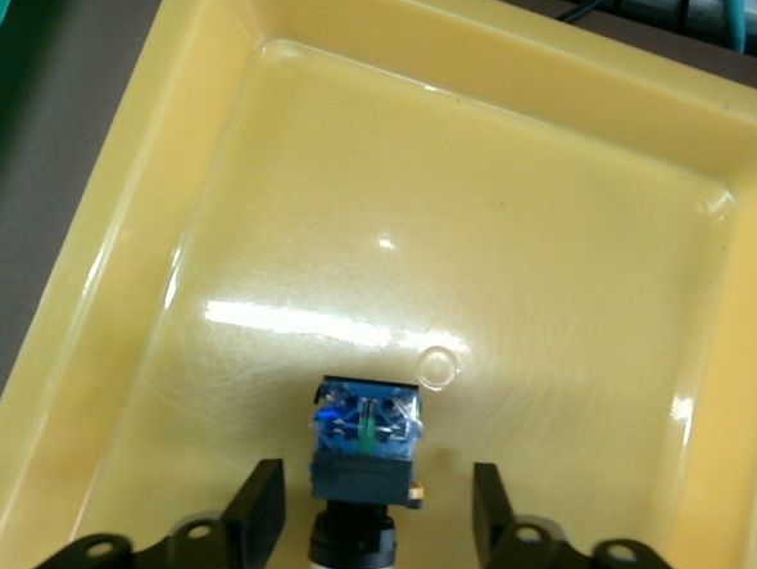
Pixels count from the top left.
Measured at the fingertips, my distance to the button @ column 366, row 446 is 14mm.
